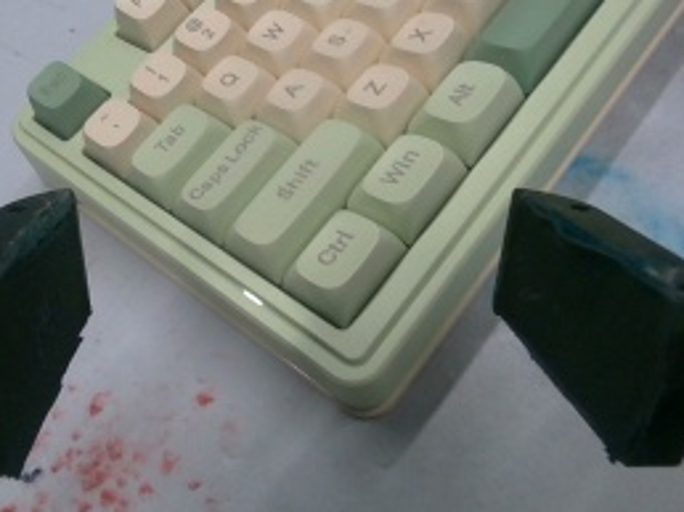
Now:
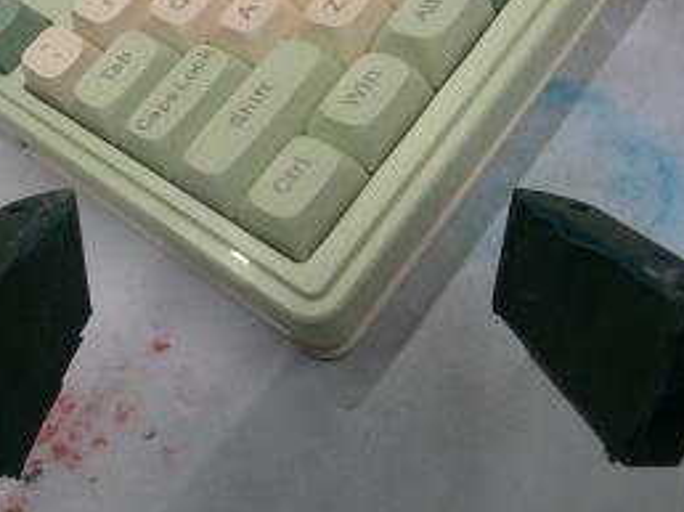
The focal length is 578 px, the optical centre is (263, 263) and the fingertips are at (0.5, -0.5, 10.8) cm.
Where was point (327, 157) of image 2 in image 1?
[368, 232]
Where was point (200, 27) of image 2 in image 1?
[248, 103]
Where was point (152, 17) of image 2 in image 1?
[204, 92]
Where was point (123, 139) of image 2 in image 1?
[176, 206]
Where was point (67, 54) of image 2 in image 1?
[125, 125]
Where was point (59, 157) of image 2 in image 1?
[115, 219]
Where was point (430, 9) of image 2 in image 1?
[464, 94]
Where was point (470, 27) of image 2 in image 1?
[502, 111]
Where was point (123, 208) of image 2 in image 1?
[172, 268]
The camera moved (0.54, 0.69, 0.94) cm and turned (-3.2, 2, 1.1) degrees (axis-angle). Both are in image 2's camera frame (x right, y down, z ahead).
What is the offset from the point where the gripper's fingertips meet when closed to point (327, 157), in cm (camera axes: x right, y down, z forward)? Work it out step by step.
Same point in image 1: (368, 232)
Lens distortion: small
With the camera's turn undone = (368, 232) rotated by (3.2, -2, -1.1) degrees = (347, 198)
Parallax in y = 198 - 157 = 41 px
Pixels from centre = 198 - 263 = -65 px
Depth = (focal length × move down - pixels from centre × move ahead) / parallax = (578 × 0.69 - (-65) × 0.94) / 41 = (398.82 - (-61.1)) / 41 = 459.92 / 41 = 11.2 cm
Right of the camera = (x - centre x) × depth / focal length = (327 - 263) × 11.2 / 578 = 1.2 cm
Down from the camera = (y - centre y) × depth / focal length = (157 - 263) × 11.2 / 578 = -2.1 cm
From the fingertips = (right, down, depth) - fingertips = (1.2, -2.1, 11.2) - (0.5, -0.5, 10.8) = (0.7, -1.6, 0.4) cm
Would the fingertips close on that exact spot? maybe
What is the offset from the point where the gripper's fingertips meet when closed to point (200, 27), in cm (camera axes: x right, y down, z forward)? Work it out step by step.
Same point in image 1: (248, 103)
Lens distortion: small
With the camera's turn undone = (248, 103) rotated by (3.2, -2, -1.1) degrees = (224, 68)
Parallax in y = 68 - 27 = 41 px
Pixels from centre = 68 - 263 = -195 px
Depth = (focal length × move down - pixels from centre × move ahead) / parallax = (578 × 0.69 - (-195) × 0.94) / 41 = (398.82 - (-183.3)) / 41 = 582.12 / 41 = 14.2 cm
Right of the camera = (x - centre x) × depth / focal length = (200 - 263) × 14.2 / 578 = -1.5 cm
Down from the camera = (y - centre y) × depth / focal length = (27 - 263) × 14.2 / 578 = -5.8 cm
From the fingertips = (right, down, depth) - fingertips = (-1.5, -5.8, 14.2) - (0.5, -0.5, 10.8) = (-2.0, -5.3, 3.4) cm
Would the fingertips close on that exact spot? no
